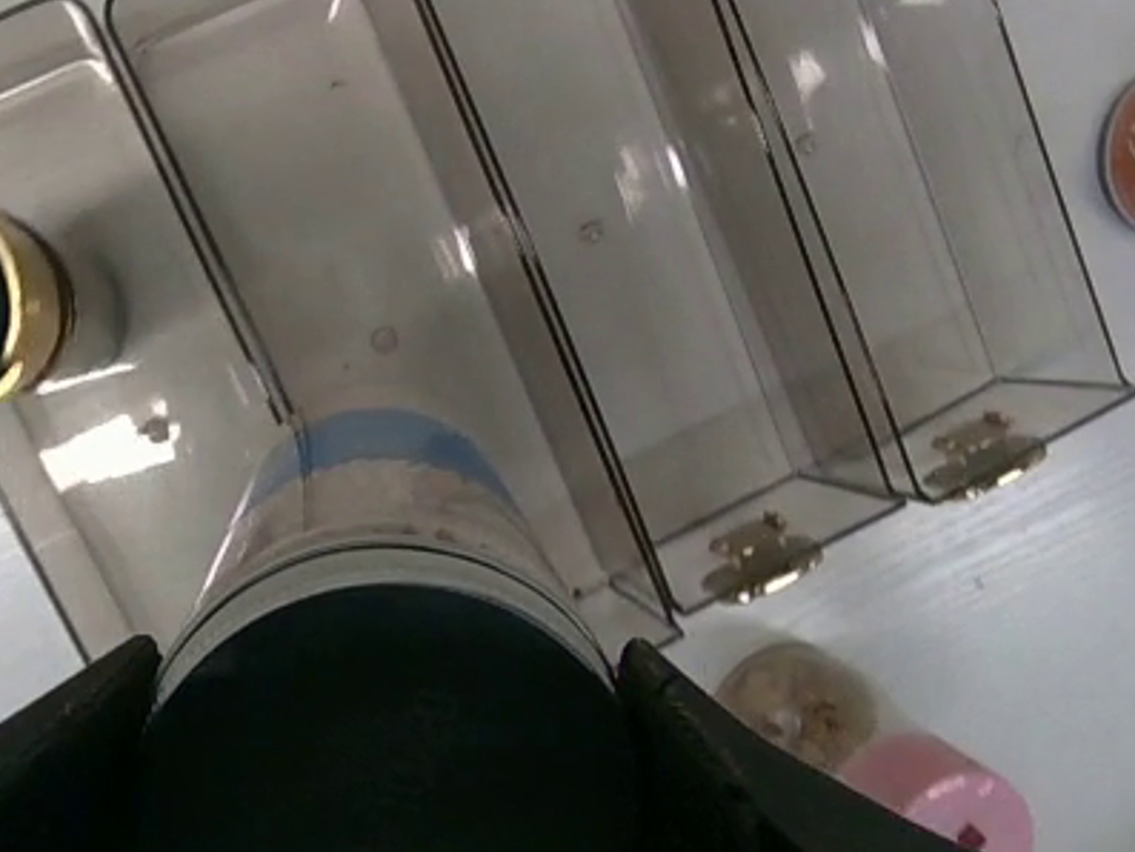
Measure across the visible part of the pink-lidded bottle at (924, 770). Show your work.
True size: about 11.4 cm
Endpoints: (741, 663), (1034, 835)
Size in the image = sqrt((1034 - 741)^2 + (835 - 663)^2) = 340 px
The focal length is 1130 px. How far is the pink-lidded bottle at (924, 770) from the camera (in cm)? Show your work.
Depth = focal length * true size / size in the image = 1130 * 11.4 / 340 = 37.9 cm
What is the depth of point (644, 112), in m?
0.37
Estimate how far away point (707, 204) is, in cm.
38.2
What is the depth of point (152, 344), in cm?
35.8
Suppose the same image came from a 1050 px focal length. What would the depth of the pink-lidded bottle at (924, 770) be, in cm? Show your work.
Depth = focal length * true size / size in the image = 1050 * 11.4 / 340 = 35.2 cm
